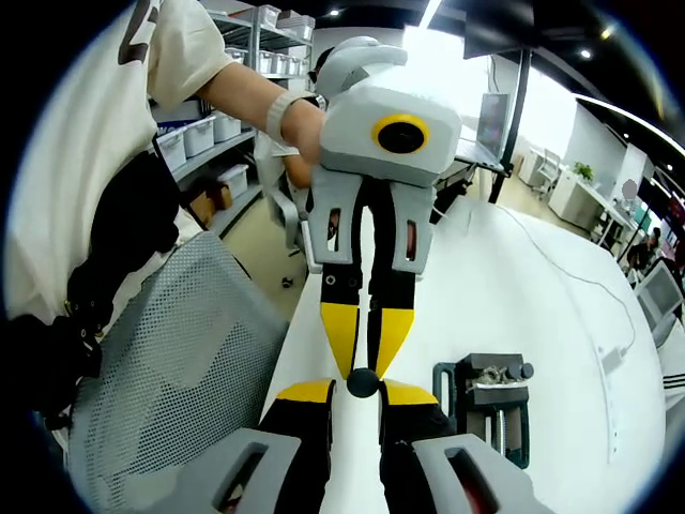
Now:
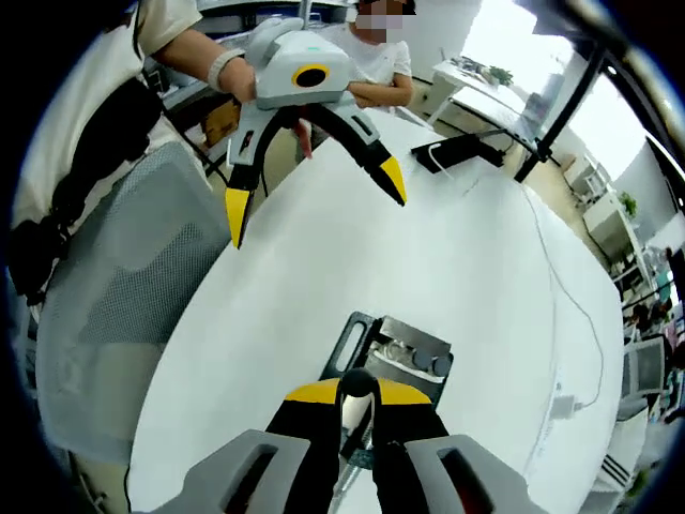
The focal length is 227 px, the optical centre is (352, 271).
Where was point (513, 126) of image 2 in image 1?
[477, 156]
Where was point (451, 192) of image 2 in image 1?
[455, 233]
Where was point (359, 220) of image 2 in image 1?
hidden
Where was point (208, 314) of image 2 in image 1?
hidden
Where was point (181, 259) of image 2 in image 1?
[236, 365]
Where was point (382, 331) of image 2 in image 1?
[474, 366]
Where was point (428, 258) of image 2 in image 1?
[467, 297]
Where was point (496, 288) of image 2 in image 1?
[523, 299]
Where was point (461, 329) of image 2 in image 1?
[515, 342]
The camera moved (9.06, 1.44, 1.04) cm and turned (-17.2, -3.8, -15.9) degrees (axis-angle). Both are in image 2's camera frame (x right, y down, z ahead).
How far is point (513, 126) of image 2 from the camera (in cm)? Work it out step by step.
In image 1: (477, 156)
Lens distortion: too large to triangulate
Estimated depth ~ 42.5 cm
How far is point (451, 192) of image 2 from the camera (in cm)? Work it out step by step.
In image 1: (455, 233)
Lens distortion: too large to triangulate
Estimated depth ~ 37.8 cm
